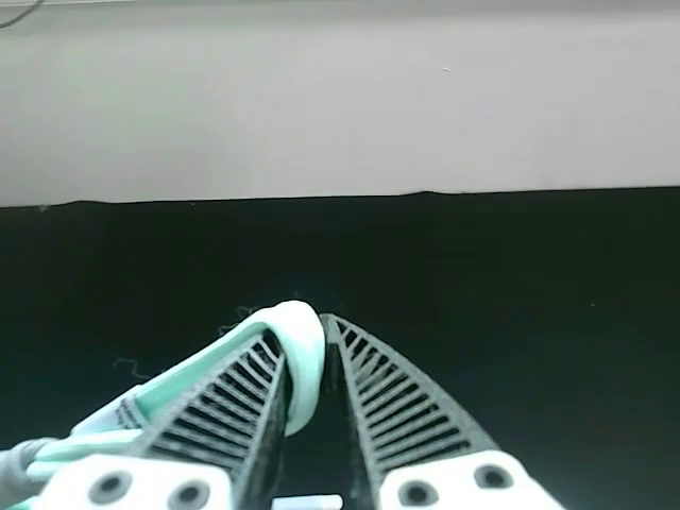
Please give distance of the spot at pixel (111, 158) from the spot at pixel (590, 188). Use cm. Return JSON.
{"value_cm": 53.9}
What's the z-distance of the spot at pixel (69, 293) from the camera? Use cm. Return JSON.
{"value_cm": 53.4}
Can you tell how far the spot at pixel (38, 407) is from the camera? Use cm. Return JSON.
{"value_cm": 44.8}
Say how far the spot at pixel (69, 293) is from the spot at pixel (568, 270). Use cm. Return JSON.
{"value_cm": 53.4}
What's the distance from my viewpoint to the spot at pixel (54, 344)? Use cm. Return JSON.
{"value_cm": 49.3}
